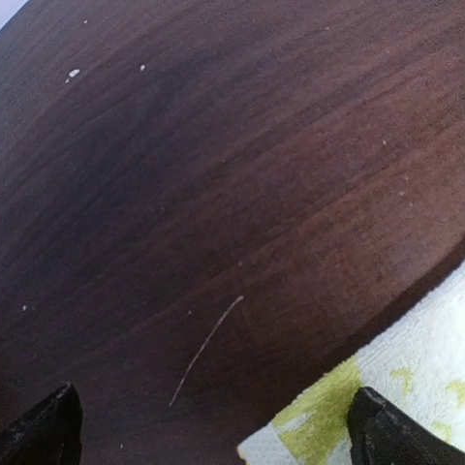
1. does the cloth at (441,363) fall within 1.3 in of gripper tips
nope
